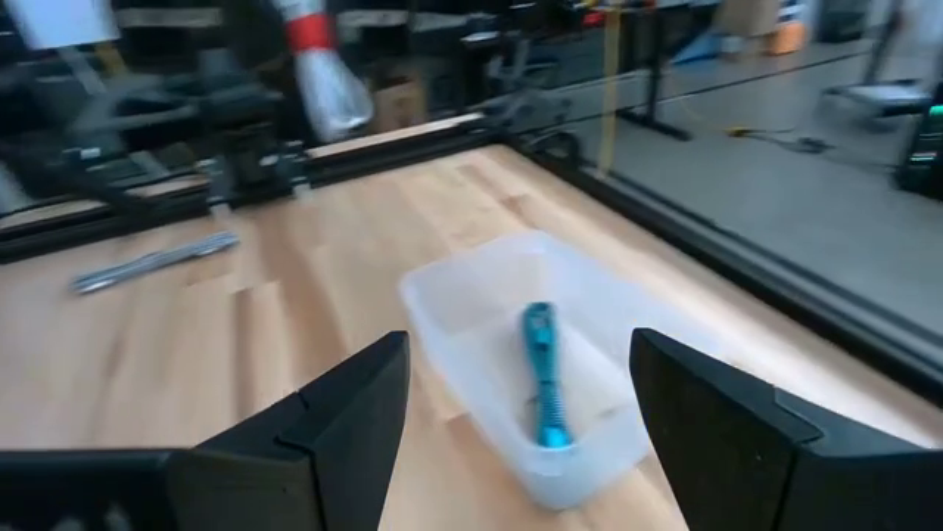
<question>How far must I push the gripper forward so the fingertips line up with the box at (441, 295) in mm?</question>
<answer>246 millimetres</answer>
<question>what's the side-to-side gap from the fingers to the box at (441, 295)
(Unit: mm)</question>
<answer>Left: 41 millimetres</answer>
